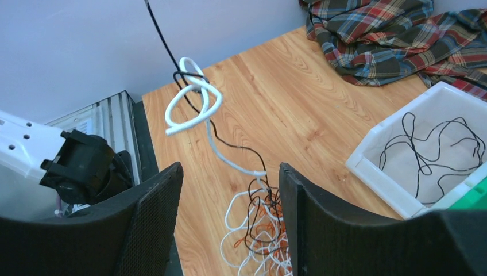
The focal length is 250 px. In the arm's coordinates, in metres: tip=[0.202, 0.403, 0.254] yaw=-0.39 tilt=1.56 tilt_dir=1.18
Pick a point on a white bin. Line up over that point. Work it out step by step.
White bin: at (443, 103)
Spot straight below the gripper: (268, 263)
Error right in the image ~ 0.276 m
Error up in the image ~ 0.186 m
Image right, in the arm's axes = (cos(yaw), sin(yaw)) = (cos(-0.39), sin(-0.39)) = (0.925, -0.380)
Image up, in the arm's axes = (-sin(yaw), cos(yaw)) = (0.380, 0.925)
Move = error right * image right + error up * image up = 0.276 * (0.925, -0.380) + 0.186 * (0.380, 0.925) = (0.326, 0.067) m
Target = tip + move = (0.202, 0.403) + (0.326, 0.067) = (0.528, 0.470) m
Distance to move = sqrt(0.326**2 + 0.067**2) = 0.333 m
Lined up to begin with (within 0.02 m)? 0.333 >= 0.02, so no
